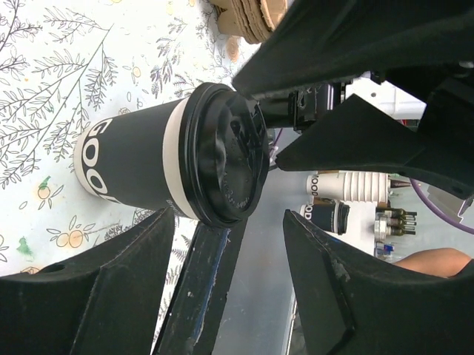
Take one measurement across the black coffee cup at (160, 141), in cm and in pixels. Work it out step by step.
Physical size: about 12.4 cm
Edges: (94, 125), (267, 167)
Size in the image = sqrt((267 - 94)^2 + (167 - 125)^2) = 178 px
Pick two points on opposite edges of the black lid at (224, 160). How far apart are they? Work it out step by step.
Physical size: about 8.2 cm
Edges: (224, 85), (224, 226)
Size in the image = 226 - 85 = 141 px
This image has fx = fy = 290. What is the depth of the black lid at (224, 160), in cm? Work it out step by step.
Distance from the camera = focal length * physical size / size in the image = 290 * 8.2 / 141 = 16.9 cm
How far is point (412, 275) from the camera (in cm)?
6.8
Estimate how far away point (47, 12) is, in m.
0.19
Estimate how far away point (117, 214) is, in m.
0.24
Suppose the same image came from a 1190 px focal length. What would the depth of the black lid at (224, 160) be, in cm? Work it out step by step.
Distance from the camera = focal length * physical size / size in the image = 1190 * 8.2 / 141 = 69.2 cm
